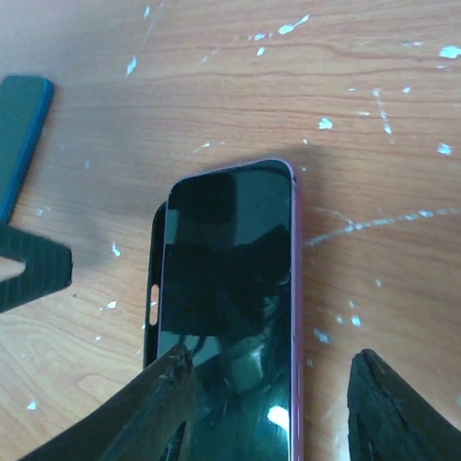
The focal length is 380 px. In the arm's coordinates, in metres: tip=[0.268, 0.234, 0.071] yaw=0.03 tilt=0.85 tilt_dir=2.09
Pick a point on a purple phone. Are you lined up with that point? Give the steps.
Purple phone: at (231, 282)
Where the gripper would land if it went straight down: (350, 349)
Offset right in the picture ≈ -0.043 m
Offset up in the picture ≈ 0.027 m
Picture right, in the arm's axes = (cos(yaw), sin(yaw)) = (cos(0.03), sin(0.03)) = (1.000, 0.030)
Picture up, in the arm's axes = (-sin(yaw), cos(yaw)) = (-0.030, 1.000)
Move = offset right * picture right + offset up * picture up = -0.043 * (1.000, 0.030) + 0.027 * (-0.030, 1.000) = (-0.044, 0.026) m
Target = tip + move = (0.268, 0.234) + (-0.044, 0.026) = (0.224, 0.260) m
Length of the move = sqrt((-0.044)^2 + 0.026^2) = 0.051 m
Lined up (within 0.02 m)? 0.051 >= 0.02, so no
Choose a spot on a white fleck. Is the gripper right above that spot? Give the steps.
White fleck: at (451, 53)
Where the gripper would land if it went straight down: (350, 349)
Offset right in the picture ≈ 0.048 m
Offset up in the picture ≈ 0.113 m
Picture right, in the arm's axes = (cos(yaw), sin(yaw)) = (cos(0.03), sin(0.03)) = (1.000, 0.030)
Picture up, in the arm's axes = (-sin(yaw), cos(yaw)) = (-0.030, 1.000)
Move = offset right * picture right + offset up * picture up = 0.048 * (1.000, 0.030) + 0.113 * (-0.030, 1.000) = (0.045, 0.114) m
Target = tip + move = (0.268, 0.234) + (0.045, 0.114) = (0.313, 0.348) m
Length of the move = sqrt(0.045^2 + 0.114^2) = 0.123 m
Lined up (within 0.02 m)? 0.123 >= 0.02, so no
